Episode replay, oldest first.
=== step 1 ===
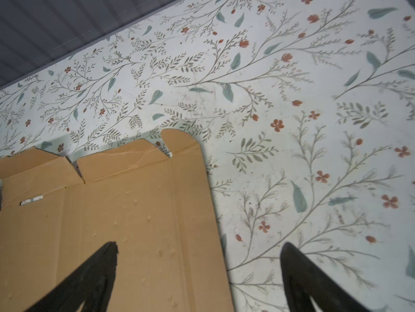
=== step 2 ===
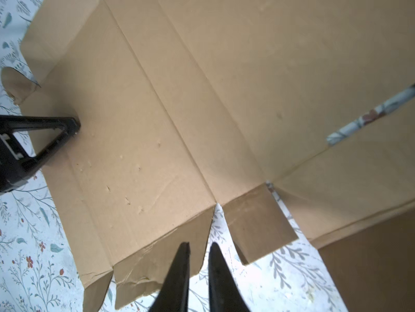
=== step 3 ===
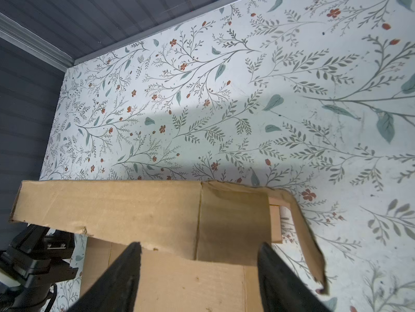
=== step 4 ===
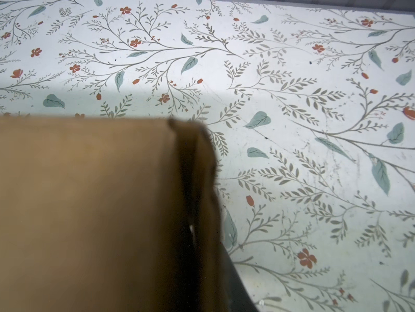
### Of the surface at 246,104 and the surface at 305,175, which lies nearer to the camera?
the surface at 305,175

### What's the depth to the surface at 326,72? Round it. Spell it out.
twenty-three centimetres

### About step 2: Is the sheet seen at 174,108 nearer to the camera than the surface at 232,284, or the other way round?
the surface at 232,284

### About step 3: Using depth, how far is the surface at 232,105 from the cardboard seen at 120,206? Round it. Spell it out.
twenty-three centimetres

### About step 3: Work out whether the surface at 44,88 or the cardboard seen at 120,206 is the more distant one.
the surface at 44,88

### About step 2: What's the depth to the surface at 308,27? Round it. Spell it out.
fourteen centimetres

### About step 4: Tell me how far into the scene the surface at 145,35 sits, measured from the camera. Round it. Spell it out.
twenty-five centimetres

